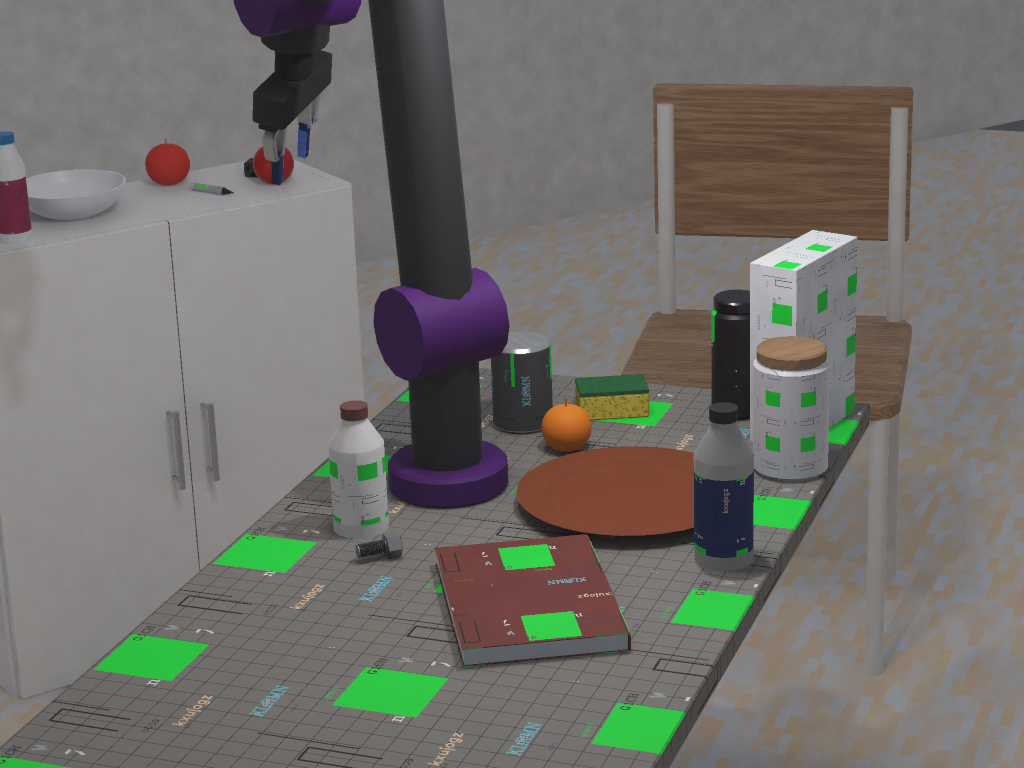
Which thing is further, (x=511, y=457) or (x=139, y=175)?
(x=139, y=175)

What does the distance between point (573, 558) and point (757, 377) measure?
0.350 m

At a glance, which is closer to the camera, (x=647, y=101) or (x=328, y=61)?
(x=328, y=61)

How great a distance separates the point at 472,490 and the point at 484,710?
0.482 meters

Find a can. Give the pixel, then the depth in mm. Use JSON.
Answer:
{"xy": [522, 383], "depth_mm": 2754}

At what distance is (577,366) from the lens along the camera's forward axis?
4981 millimetres

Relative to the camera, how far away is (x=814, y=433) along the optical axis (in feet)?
8.504

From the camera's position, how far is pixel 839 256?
2707mm

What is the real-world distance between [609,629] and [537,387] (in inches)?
23.00

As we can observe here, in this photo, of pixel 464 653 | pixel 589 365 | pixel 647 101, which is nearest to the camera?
pixel 464 653

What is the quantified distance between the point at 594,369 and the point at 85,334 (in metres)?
1.688

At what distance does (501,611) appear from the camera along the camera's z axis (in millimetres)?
2277

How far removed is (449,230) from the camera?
98.64 inches

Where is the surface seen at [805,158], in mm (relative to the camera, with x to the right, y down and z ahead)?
(480, -369, 3725)

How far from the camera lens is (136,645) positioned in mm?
2277

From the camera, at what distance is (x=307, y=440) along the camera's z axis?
148.25 inches

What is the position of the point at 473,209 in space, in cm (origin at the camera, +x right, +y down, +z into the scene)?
(-10.0, -45.3, 591.0)

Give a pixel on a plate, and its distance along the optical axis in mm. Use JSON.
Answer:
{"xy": [613, 491], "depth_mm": 2594}

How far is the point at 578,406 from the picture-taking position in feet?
8.927
